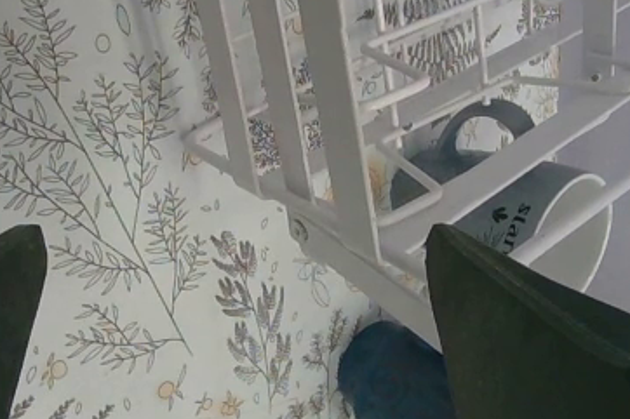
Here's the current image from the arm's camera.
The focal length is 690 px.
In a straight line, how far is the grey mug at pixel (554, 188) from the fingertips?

From the fingertips, the distance to the grey mug at pixel (554, 188) comes to 19.2 centimetres.

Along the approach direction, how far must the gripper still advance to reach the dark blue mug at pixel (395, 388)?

In the pointing direction, the distance still to close between the jaws and the dark blue mug at pixel (395, 388) is 4.5 centimetres.

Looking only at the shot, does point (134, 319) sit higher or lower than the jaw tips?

In the shot, point (134, 319) appears lower than the jaw tips.

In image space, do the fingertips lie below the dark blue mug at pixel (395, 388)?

No.

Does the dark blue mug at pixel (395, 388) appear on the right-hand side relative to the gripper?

yes

